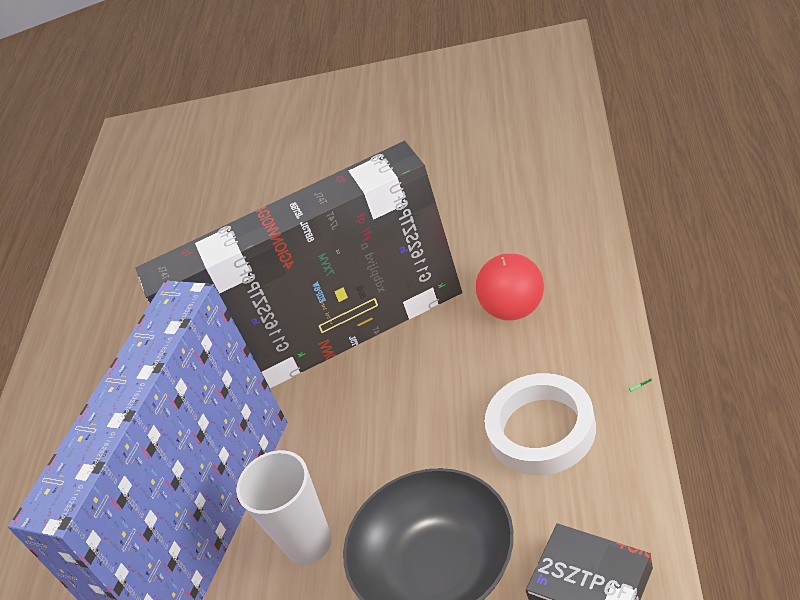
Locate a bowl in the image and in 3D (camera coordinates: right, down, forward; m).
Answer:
(429,539), at (0.027, 0.221, 0.949)

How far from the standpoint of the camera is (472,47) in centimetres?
151.1

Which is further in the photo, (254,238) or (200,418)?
(254,238)

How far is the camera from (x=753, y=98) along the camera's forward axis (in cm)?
263.1

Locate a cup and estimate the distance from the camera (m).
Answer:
(293, 519), 0.906 m

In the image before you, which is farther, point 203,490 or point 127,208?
point 127,208

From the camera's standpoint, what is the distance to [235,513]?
1.011 metres

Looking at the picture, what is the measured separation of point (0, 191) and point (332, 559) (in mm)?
2621

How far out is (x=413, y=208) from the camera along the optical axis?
3.485 ft

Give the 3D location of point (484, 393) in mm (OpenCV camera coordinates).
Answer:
(87, 96, 1057)

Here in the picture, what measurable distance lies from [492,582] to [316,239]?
378 millimetres

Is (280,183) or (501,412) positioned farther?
(280,183)

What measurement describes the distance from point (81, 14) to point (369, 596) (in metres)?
3.568

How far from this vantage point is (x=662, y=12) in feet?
9.840

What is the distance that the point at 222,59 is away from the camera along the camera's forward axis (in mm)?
3453

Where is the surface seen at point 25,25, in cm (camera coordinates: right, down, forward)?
(-145.3, -106.5, 398.8)

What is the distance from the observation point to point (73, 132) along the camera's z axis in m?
3.365

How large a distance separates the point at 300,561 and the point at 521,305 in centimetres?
34.4

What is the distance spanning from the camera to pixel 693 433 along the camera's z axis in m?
1.987
